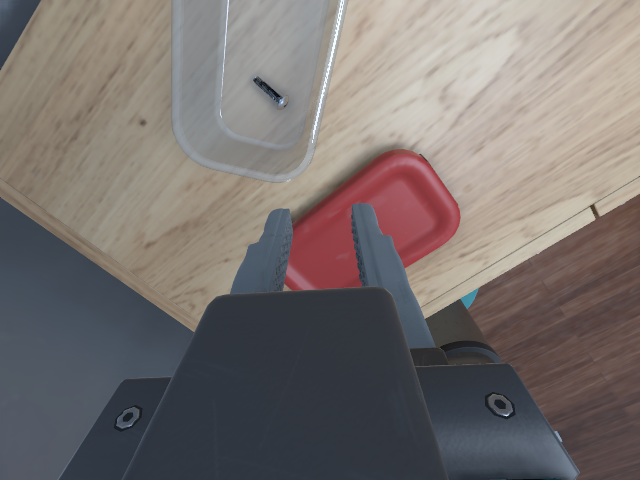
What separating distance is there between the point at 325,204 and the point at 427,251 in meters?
0.101

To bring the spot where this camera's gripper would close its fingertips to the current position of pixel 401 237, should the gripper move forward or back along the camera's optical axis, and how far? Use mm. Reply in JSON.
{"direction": "forward", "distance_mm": 102}

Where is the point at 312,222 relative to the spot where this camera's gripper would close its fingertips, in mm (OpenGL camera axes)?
(-7, 4, -94)

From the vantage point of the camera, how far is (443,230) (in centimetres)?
26.1

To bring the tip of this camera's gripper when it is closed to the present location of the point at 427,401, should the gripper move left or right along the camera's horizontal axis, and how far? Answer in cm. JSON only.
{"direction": "right", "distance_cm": 1.9}

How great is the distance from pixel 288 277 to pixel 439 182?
0.158m

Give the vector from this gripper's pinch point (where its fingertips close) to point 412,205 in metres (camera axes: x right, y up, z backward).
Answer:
(0.077, 0.018, -0.086)

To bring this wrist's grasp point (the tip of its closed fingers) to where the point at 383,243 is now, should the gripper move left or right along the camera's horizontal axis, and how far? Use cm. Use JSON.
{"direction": "right", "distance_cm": 2.5}

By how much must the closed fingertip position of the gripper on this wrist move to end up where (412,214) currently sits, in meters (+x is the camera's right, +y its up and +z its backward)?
(0.078, 0.010, -0.090)

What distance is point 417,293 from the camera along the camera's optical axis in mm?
324

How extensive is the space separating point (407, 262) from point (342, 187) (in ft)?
0.303

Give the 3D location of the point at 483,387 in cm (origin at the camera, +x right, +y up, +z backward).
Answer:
(3.0, -2.7, -5.6)

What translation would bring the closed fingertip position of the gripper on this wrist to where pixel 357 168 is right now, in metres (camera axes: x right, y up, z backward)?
(0.031, 0.050, -0.093)

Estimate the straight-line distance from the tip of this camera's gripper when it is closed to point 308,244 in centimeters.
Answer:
11.1

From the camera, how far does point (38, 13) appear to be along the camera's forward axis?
21.0cm

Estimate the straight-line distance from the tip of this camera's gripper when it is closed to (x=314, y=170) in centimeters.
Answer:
10.6

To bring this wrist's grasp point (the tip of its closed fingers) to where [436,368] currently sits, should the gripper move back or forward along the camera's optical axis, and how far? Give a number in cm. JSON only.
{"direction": "back", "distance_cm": 10.8}

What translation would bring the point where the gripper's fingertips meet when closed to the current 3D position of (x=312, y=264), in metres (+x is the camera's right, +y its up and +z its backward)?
(-0.008, -0.034, -0.121)

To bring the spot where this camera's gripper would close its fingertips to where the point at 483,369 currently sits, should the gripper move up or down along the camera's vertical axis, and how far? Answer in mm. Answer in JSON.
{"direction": "down", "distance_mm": 37}

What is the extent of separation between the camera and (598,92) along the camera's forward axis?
0.768 feet
